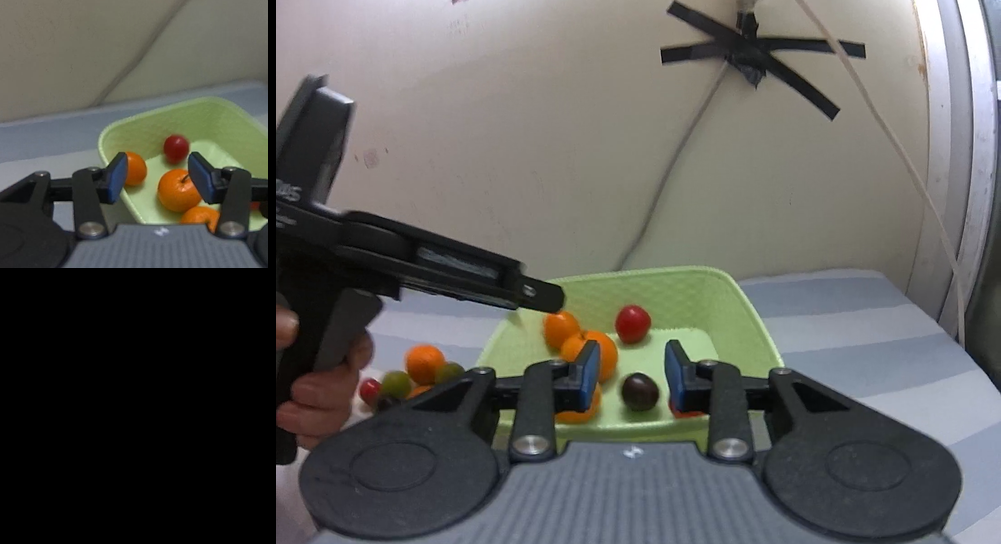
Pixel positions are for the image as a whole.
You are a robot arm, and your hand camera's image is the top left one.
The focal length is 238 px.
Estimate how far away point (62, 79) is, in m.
0.27
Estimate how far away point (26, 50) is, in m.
0.22
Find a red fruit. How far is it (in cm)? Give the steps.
Location: (175, 148)
Edges: (163, 149), (189, 149)
Span in pixels = 189 - 163 = 26 px
True span: about 2.7 cm
Depth = focal length * true span / span in pixels = 238 * 2.7 / 26 = 24.7 cm
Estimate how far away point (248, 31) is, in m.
0.38
